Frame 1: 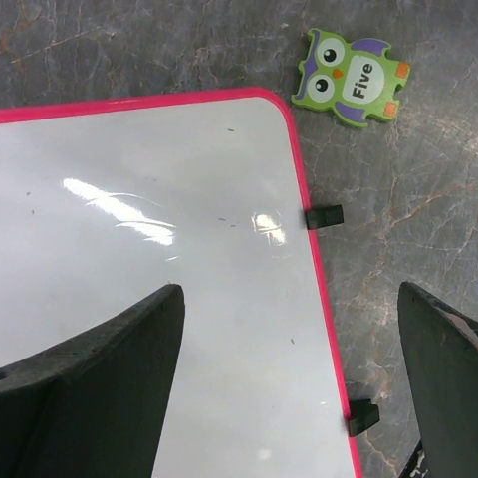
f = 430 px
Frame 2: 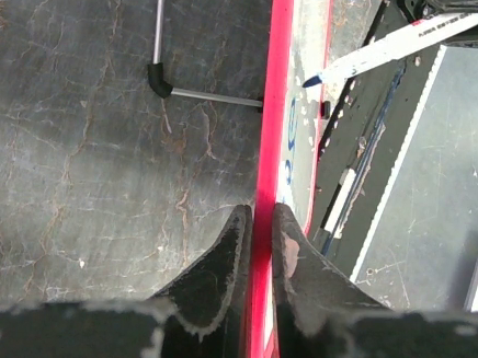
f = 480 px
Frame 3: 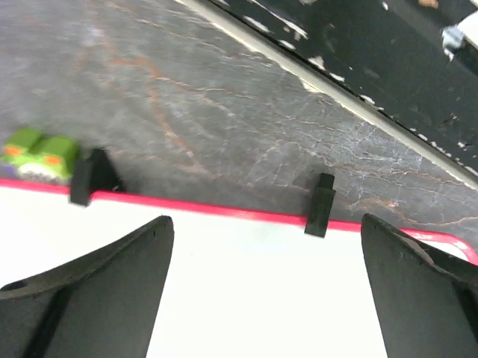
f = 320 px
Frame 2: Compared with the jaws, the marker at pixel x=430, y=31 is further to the right in the image.
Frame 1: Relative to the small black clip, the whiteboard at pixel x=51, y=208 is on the left in the image.
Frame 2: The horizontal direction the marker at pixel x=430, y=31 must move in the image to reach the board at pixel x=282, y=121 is left.
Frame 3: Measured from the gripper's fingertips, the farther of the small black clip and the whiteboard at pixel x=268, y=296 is the whiteboard.
